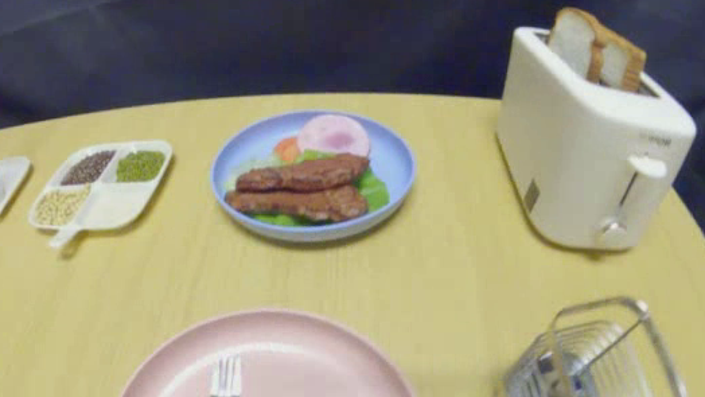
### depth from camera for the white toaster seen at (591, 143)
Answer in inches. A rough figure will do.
12 in

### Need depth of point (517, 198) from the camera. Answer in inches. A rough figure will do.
17 in

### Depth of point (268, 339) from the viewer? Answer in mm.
281 mm

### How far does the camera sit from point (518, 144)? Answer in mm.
428 mm

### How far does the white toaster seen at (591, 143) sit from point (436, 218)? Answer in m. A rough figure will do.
0.17 m

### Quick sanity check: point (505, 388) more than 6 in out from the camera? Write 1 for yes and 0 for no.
1

